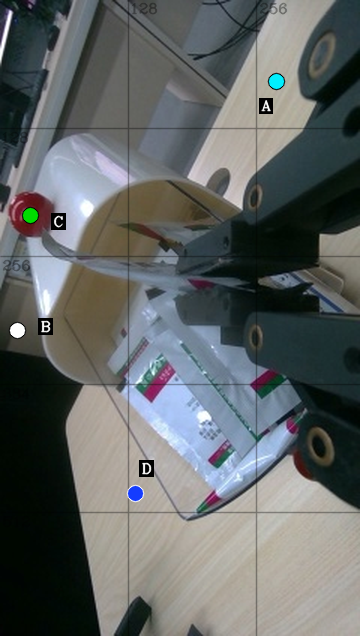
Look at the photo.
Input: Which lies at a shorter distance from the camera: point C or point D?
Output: Point C is in front.
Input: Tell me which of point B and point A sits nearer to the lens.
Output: Point A is in front.
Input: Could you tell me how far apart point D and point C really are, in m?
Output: Roughly 0.374 meters.
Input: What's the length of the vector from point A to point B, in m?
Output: roughly 1.501 meters
